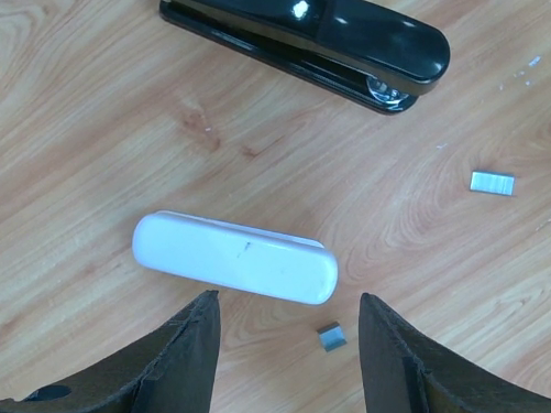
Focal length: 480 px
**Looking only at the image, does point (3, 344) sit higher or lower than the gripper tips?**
lower

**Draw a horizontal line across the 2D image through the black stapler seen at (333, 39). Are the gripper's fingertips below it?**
yes

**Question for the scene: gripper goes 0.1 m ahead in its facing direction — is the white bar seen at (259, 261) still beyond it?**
no

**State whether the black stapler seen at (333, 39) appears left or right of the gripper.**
right

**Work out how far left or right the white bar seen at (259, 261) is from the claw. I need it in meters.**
left by 0.015 m

